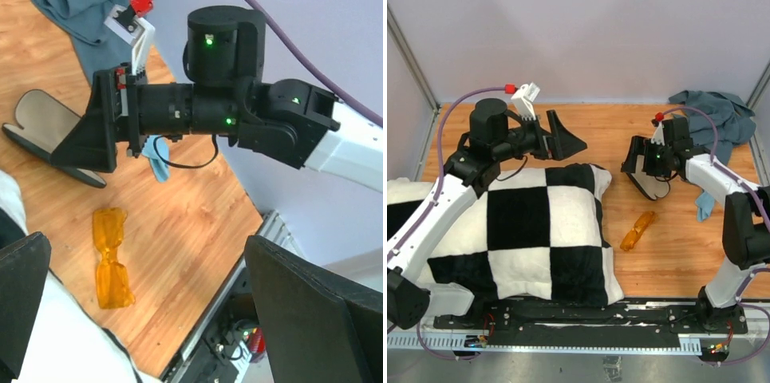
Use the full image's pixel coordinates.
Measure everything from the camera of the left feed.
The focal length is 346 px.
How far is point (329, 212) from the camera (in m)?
0.788
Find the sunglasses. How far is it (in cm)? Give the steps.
Position in the image: (110, 259)
Endpoints: (106, 208), (117, 309)
Size in the image = √((117 − 106)² + (309 − 208)²) = 102 px
True size ≈ 14.6 cm
Distance from the camera = focal length × true size ÷ size in the image = 346 × 14.6 ÷ 102 = 49.5 cm
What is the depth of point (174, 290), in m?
0.574
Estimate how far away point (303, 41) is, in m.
0.643
